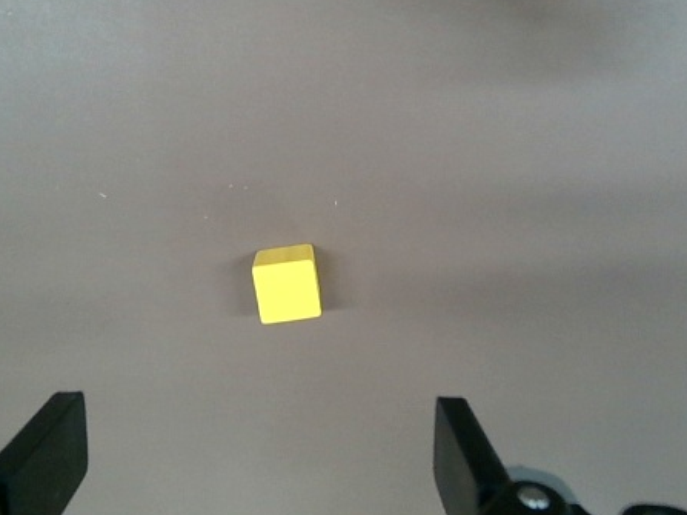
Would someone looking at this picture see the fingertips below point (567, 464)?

no

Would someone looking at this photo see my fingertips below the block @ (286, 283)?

yes

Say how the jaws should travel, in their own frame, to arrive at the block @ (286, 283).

left 0.1 centimetres; down 4.7 centimetres; forward 30.8 centimetres

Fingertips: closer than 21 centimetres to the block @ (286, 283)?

no

